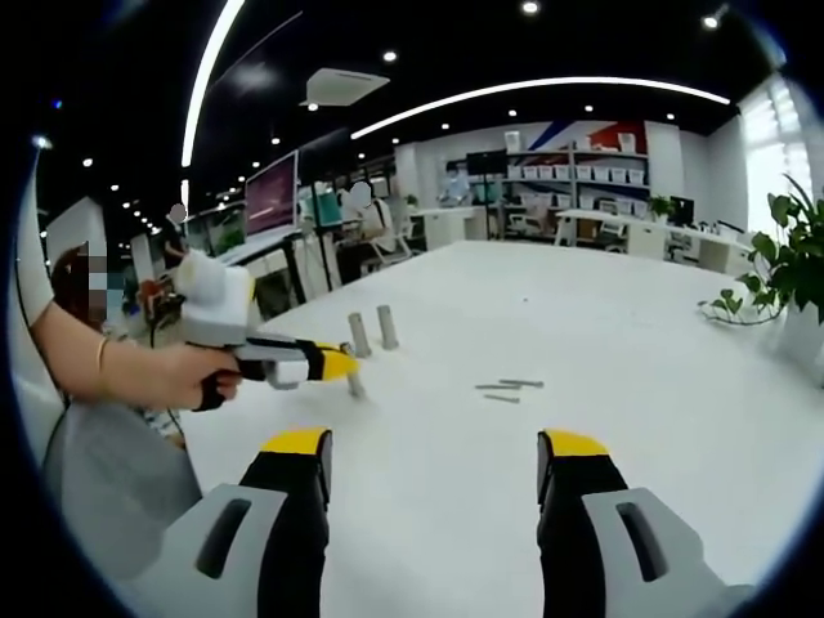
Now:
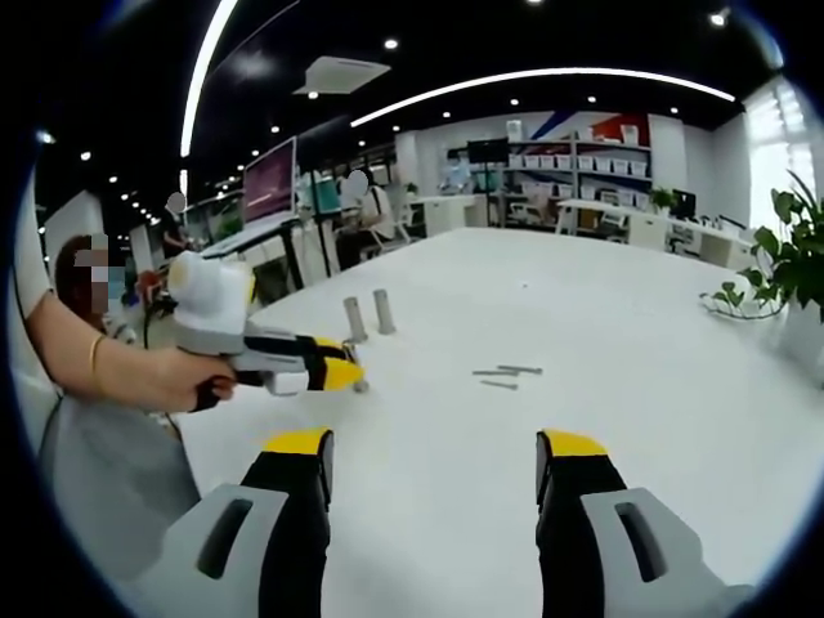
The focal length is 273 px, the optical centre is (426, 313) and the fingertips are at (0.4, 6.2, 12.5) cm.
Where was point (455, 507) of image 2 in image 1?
[456, 515]
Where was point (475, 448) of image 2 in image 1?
[477, 459]
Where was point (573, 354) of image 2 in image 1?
[573, 366]
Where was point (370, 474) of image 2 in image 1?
[371, 481]
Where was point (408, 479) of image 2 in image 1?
[410, 487]
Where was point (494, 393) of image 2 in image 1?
[495, 406]
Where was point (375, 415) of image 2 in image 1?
[375, 425]
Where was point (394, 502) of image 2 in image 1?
[396, 509]
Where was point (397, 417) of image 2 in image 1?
[399, 429]
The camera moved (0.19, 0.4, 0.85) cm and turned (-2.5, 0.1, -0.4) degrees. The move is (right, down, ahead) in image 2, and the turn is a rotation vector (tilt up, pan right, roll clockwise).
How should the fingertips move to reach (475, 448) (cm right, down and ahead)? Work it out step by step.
Match in image 1: (477, 459)
Lens distortion: too large to triangulate
Estimated depth ~ 20.8 cm
Right of the camera ~ 4.2 cm
Down from the camera ~ 11.5 cm
Offset = (right, down, depth) - fingertips = (4.2, 11.5, 20.8) - (0.4, 6.2, 12.5) = (3.8, 5.3, 8.3) cm
Between the fingers? no
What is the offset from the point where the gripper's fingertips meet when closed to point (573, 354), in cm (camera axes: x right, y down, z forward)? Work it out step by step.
Match in image 1: (573, 366)
Lens distortion: too large to triangulate
Estimated depth ~ 30.1 cm
Right of the camera ~ 18.2 cm
Down from the camera ~ 5.1 cm
Offset = (right, down, depth) - fingertips = (18.2, 5.1, 30.1) - (0.4, 6.2, 12.5) = (17.8, -1.1, 17.6) cm
Between the fingers? no
